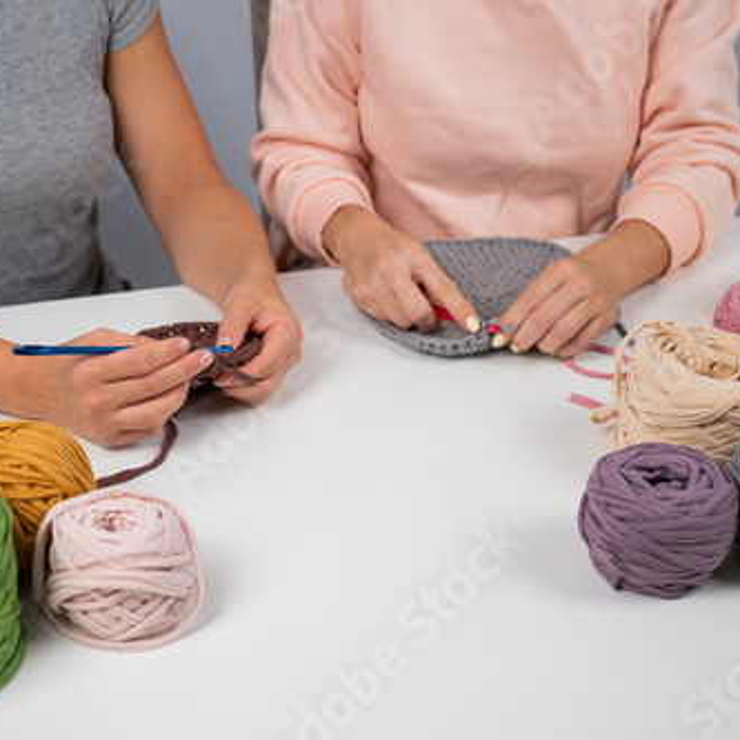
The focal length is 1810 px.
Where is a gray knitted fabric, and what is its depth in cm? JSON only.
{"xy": [478, 287], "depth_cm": 134.8}
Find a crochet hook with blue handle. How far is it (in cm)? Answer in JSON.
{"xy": [90, 350], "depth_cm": 119.7}
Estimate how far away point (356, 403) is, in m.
1.247
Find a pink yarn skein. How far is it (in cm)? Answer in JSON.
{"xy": [116, 570], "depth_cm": 100.9}
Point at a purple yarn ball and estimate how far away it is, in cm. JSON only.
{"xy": [658, 518], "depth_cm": 103.5}
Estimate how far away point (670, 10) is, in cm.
143.6
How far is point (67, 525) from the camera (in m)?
1.021
